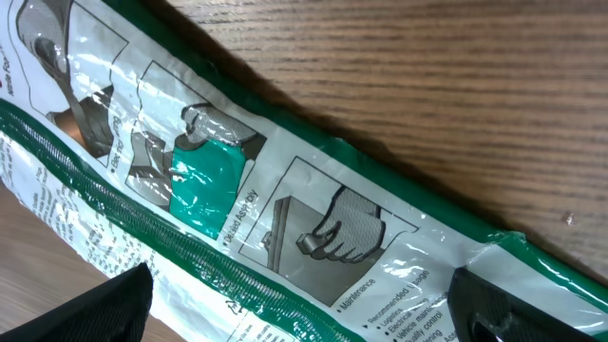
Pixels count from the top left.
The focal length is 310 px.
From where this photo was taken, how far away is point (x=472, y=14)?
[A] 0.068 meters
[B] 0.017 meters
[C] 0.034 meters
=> [A] 0.068 meters
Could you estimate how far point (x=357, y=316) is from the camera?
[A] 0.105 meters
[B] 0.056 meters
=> [A] 0.105 meters
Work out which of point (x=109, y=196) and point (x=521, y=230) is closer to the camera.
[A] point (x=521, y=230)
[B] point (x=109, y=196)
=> [A] point (x=521, y=230)
